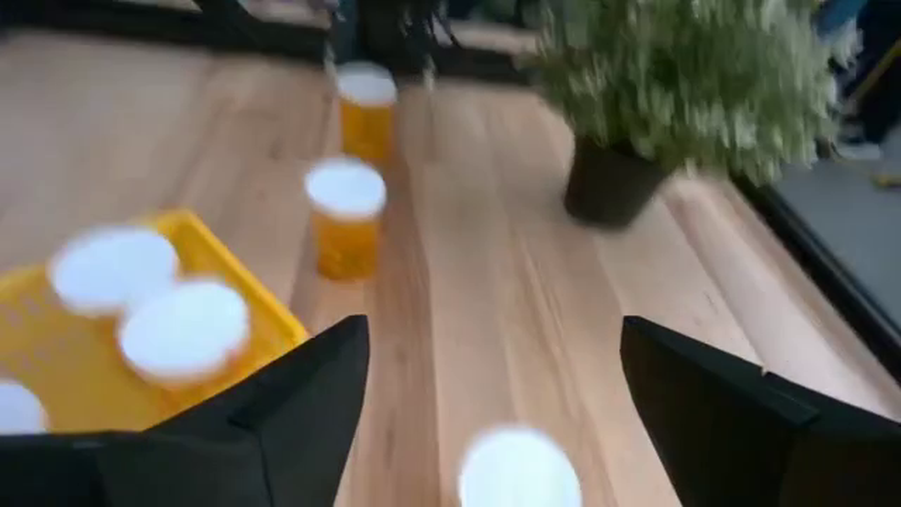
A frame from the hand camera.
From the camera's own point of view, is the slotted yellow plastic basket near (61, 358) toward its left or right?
left
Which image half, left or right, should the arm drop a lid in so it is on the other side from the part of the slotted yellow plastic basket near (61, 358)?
right
